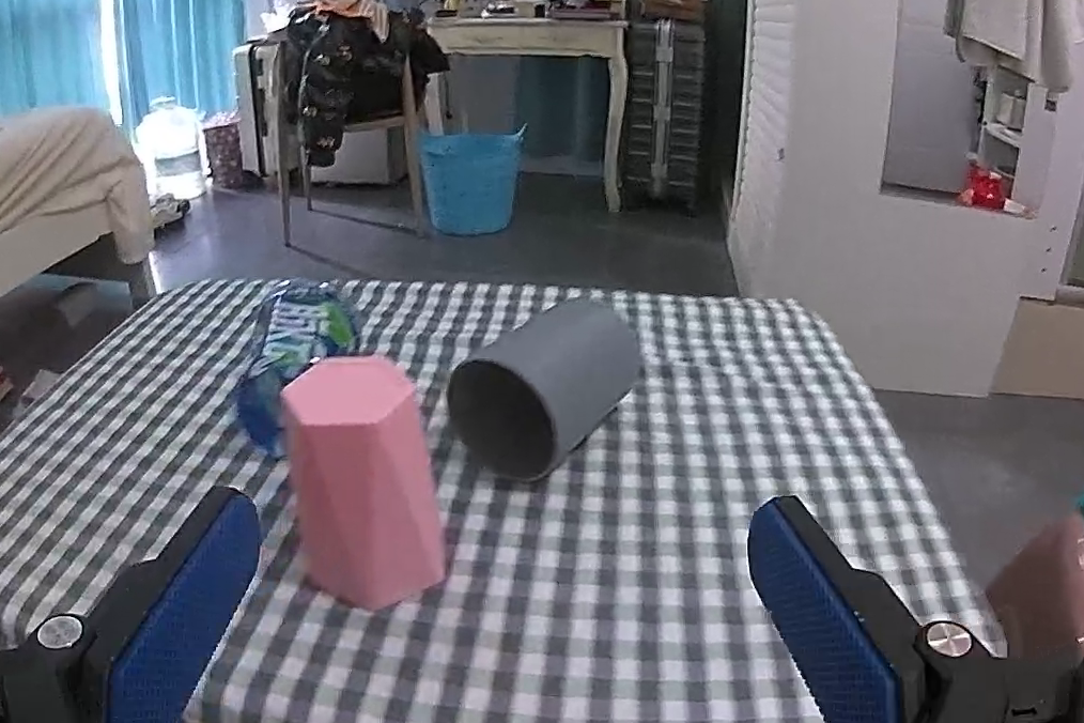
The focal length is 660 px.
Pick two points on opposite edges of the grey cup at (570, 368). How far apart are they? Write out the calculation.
Real size: about 11.4 cm
Endpoints: (466, 448), (629, 324)
Size in pixels = sqrt((629 - 466)^2 + (448 - 324)^2) = 205 px
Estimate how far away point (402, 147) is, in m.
2.65
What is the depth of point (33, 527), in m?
0.28
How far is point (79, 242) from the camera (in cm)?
142.4
